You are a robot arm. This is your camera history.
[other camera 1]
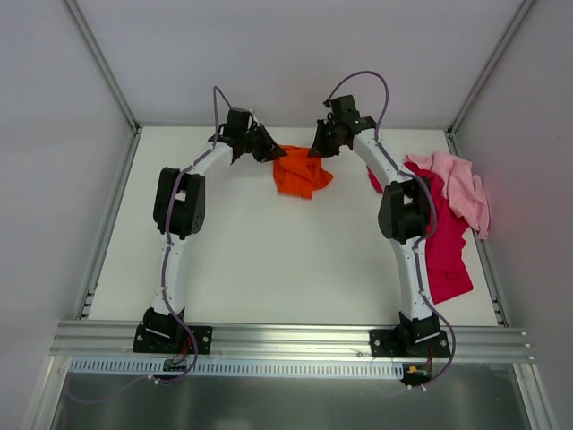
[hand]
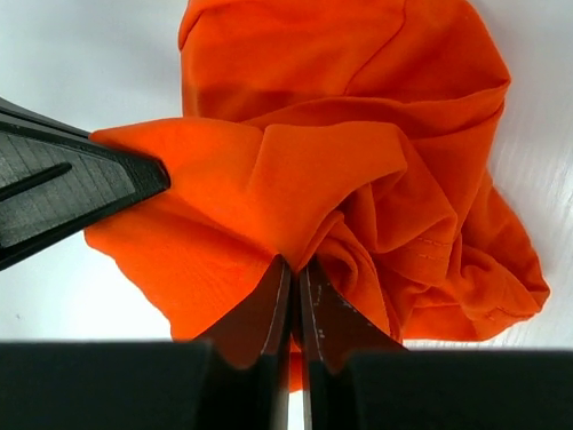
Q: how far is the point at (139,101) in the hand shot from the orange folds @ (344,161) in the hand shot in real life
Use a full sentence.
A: The vector from the orange folds @ (344,161) in the hand shot to the point at (139,101) in the hand shot has a length of 20.0 centimetres.
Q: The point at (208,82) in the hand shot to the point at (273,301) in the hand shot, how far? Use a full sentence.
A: The Euclidean distance from the point at (208,82) in the hand shot to the point at (273,301) in the hand shot measures 14.7 centimetres.
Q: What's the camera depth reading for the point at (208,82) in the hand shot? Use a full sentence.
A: Seen from the camera, the point at (208,82) in the hand shot lies at a depth of 21.7 centimetres.
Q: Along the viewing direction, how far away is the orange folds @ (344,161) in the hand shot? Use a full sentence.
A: From the lens, the orange folds @ (344,161) in the hand shot is about 14.1 centimetres away.
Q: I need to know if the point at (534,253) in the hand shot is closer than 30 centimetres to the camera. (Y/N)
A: Y
